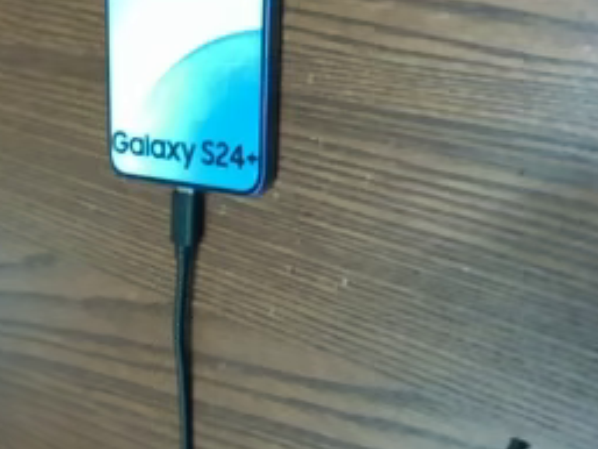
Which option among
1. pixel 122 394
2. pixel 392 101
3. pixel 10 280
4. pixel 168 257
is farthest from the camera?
pixel 10 280

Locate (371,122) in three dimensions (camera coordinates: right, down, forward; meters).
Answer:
(0.023, -0.033, 0.250)

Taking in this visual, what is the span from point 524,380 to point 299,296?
0.081m

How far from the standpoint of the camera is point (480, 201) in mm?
237

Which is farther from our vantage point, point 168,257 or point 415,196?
point 168,257

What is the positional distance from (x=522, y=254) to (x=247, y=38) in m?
0.114

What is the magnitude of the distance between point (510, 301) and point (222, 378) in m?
0.120

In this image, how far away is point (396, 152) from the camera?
24.8 cm

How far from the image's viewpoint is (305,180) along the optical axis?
0.266 metres

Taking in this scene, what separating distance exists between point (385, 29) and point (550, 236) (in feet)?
0.265

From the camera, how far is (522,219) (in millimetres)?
232

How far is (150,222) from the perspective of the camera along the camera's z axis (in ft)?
1.003

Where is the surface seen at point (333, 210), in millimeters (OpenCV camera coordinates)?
(11, -5, 262)

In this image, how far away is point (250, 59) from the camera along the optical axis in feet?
0.849

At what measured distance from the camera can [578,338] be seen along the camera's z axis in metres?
0.230

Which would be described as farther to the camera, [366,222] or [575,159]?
[366,222]

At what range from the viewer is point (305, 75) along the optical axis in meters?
0.259

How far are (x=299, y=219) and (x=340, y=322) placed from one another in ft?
0.128

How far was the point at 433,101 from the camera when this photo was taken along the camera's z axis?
23.9cm

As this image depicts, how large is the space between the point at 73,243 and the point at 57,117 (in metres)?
0.056

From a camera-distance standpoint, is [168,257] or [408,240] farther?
[168,257]

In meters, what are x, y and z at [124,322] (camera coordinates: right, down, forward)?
(-0.076, 0.043, 0.323)

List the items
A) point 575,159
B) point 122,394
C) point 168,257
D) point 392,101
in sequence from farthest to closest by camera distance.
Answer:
point 122,394, point 168,257, point 392,101, point 575,159
